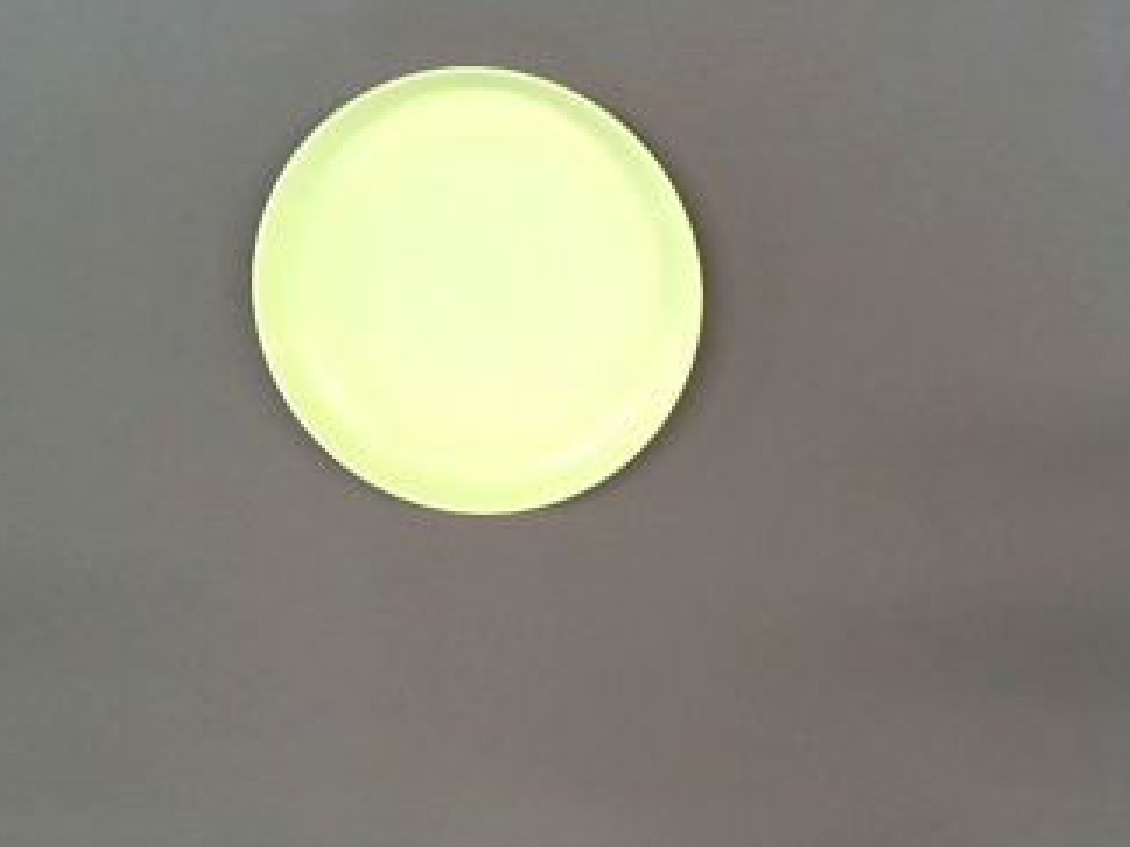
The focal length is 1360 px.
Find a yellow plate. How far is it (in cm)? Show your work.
Pixel: (474, 271)
Endpoints: (317, 130), (636, 449)
Size in pixels = sqrt((636 - 317)^2 + (449 - 130)^2) = 451 px
Actual size ≈ 18.5 cm
Depth = focal length * actual size / size in pixels = 1360 * 18.5 / 451 = 55.8 cm
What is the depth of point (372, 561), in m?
0.608
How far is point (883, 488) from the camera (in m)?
0.608
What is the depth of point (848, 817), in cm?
65.6
